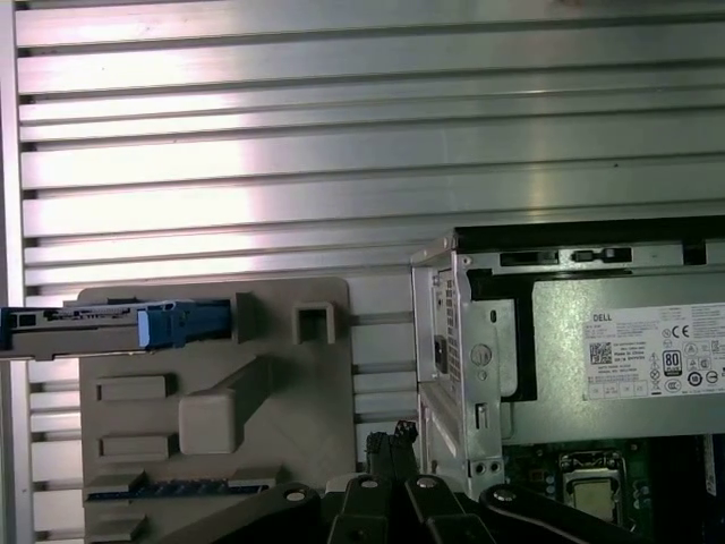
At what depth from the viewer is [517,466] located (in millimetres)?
344

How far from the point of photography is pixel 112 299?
12.94 inches

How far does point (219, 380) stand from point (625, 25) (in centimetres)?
44.8

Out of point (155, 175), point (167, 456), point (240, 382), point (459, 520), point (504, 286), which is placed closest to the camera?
point (459, 520)

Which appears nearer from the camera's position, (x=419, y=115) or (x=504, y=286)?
(x=504, y=286)

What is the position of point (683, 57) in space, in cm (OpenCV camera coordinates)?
(27.1, -18.6, 37.4)

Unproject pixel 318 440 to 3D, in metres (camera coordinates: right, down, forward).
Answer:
(-0.035, 0.131, 0.359)

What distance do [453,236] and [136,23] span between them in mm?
347

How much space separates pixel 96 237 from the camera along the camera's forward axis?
0.367m

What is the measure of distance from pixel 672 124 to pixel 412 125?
0.719 ft

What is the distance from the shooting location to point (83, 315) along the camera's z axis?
0.698ft

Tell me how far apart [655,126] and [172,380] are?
1.476ft

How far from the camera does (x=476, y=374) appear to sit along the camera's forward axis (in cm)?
19.6

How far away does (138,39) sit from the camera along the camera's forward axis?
14.58 inches

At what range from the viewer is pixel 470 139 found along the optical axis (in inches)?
14.61

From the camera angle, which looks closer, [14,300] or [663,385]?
[663,385]

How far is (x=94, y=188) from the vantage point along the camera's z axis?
0.368m

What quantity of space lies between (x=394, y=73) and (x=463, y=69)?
0.058 m

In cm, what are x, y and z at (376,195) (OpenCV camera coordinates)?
(1.1, -6.7, 36.9)

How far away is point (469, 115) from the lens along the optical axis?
372 mm

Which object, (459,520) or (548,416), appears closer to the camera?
(459,520)

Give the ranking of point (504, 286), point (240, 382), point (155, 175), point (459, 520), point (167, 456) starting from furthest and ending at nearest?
point (155, 175), point (167, 456), point (240, 382), point (504, 286), point (459, 520)

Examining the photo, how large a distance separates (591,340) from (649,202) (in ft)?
0.751
